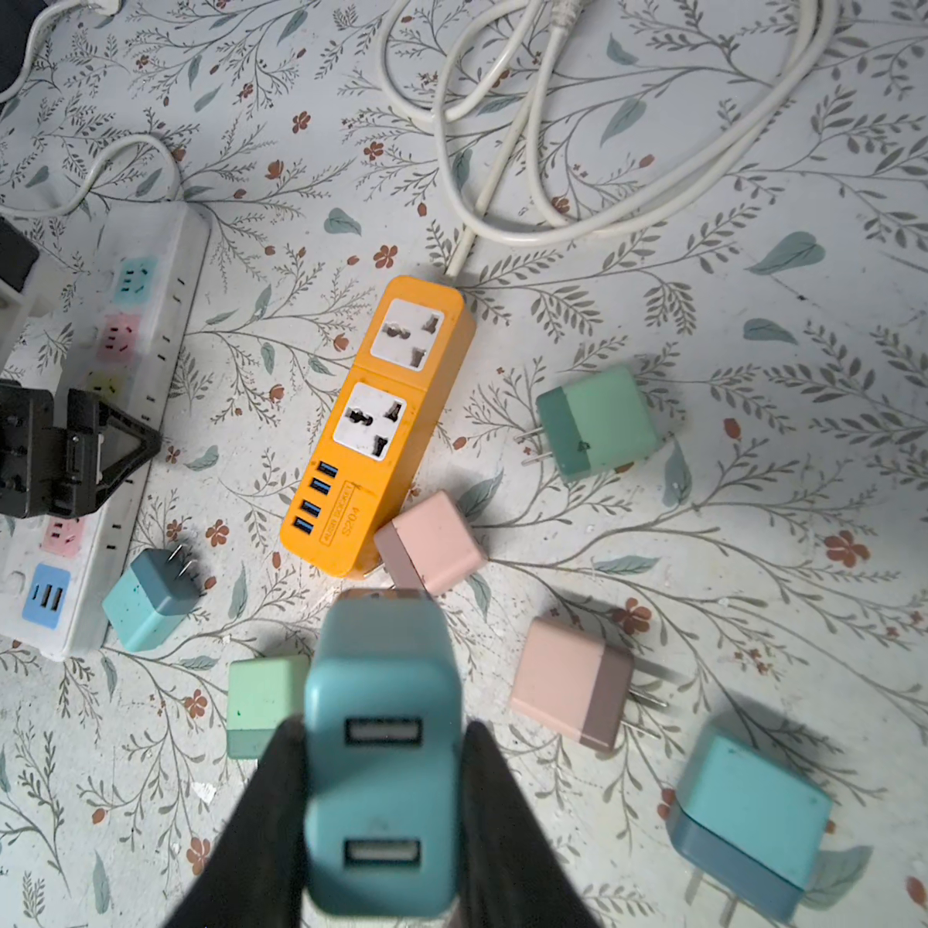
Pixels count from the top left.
If a spotlight sweeping sideways lit the teal cube-shaped plastic plug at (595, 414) first and then the orange power strip, which way was it moving, right or left?
Options: left | right
Answer: left
In a frame centered on the teal cube-shaped plastic plug with image x pointing right, is the x coordinate of the orange power strip negative or positive?
Options: positive | negative
Answer: negative
